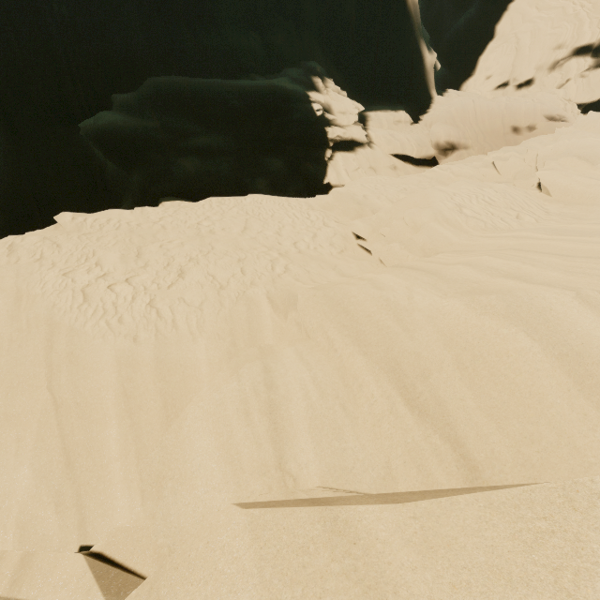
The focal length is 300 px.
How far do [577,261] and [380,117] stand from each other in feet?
82.3

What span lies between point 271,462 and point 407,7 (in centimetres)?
3508

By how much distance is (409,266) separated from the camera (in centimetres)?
524

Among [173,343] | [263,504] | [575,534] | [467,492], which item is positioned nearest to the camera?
[575,534]

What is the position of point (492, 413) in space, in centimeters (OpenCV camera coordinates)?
(204, 121, 318)

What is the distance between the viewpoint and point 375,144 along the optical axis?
23469 mm

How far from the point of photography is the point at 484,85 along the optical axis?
3114 centimetres

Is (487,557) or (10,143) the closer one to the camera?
(487,557)

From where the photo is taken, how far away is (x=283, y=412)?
356 centimetres

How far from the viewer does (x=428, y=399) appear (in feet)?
11.1

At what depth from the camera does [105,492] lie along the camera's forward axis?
520 cm

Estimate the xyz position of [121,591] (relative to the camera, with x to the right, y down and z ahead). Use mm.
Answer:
(-1607, 2619, 2699)

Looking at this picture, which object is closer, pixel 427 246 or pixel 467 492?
pixel 467 492

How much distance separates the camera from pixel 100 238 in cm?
898

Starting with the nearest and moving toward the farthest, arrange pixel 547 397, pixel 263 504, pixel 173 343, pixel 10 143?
1. pixel 263 504
2. pixel 547 397
3. pixel 173 343
4. pixel 10 143

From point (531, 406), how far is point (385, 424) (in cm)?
148

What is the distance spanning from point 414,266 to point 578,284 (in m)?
2.13

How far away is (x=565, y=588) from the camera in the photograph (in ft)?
3.59

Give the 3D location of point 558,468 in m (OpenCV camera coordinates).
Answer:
(2.43, 1.59, 2.83)

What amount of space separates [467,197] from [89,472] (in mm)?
11255

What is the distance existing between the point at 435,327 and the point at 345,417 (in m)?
1.60

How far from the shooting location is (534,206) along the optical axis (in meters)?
9.00

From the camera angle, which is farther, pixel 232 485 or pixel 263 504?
pixel 232 485
